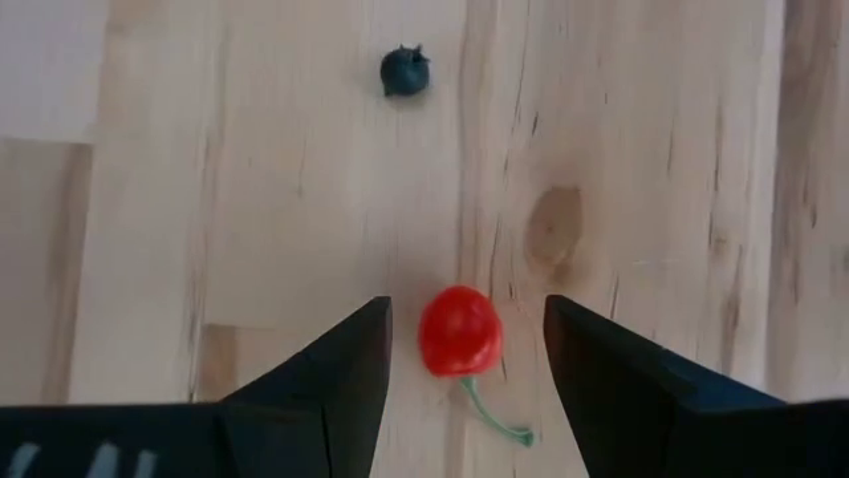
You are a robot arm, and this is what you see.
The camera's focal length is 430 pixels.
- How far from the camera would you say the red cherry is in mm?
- 112 mm.
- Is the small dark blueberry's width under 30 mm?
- Yes.
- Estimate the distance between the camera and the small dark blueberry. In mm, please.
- 128 mm.
